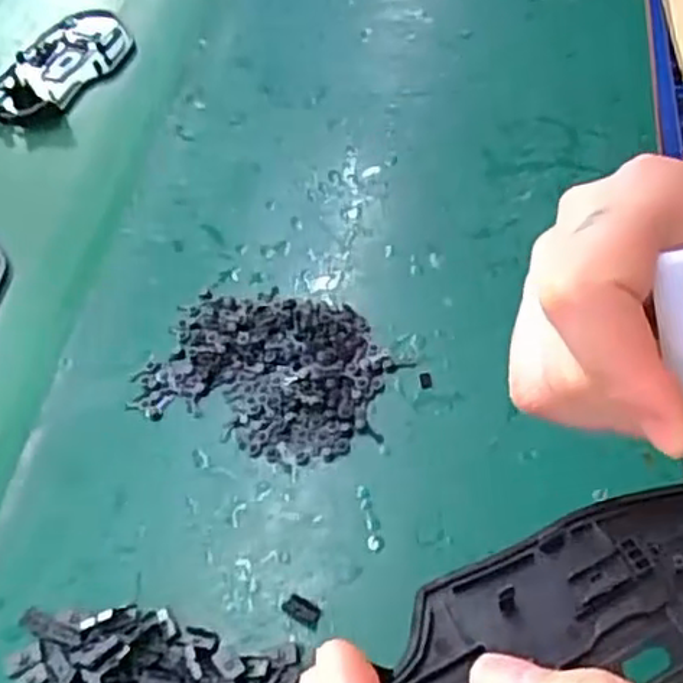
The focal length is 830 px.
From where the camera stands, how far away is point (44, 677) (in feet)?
1.141

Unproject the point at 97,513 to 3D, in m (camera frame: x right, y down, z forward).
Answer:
(-0.102, 0.073, 0.387)

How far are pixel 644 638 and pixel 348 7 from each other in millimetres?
481

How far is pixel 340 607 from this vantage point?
1.122 ft

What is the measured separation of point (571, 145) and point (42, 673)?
1.169 feet

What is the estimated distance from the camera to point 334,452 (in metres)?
0.380

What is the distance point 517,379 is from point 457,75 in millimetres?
347

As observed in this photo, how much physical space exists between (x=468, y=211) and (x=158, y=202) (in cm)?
17.6

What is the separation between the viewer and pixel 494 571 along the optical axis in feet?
0.661

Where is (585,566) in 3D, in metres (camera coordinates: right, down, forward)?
(0.059, 0.054, 0.196)

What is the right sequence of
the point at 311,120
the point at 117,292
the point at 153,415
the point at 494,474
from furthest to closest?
the point at 311,120 → the point at 117,292 → the point at 153,415 → the point at 494,474

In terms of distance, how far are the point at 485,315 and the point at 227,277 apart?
0.138m

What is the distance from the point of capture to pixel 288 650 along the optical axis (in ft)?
1.098

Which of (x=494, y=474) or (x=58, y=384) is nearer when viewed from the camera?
(x=494, y=474)

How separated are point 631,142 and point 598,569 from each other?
0.327 meters

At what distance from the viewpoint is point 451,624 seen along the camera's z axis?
195 mm

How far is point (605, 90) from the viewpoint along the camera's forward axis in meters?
0.468

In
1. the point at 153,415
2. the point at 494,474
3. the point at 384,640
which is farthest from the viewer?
the point at 153,415

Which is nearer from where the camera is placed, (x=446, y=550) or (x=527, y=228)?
(x=446, y=550)

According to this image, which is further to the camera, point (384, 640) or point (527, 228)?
point (527, 228)

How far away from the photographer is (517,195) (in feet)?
1.453

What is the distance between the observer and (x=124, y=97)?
0.555 metres

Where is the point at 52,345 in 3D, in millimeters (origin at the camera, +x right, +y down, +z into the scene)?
(-139, 0, 440)
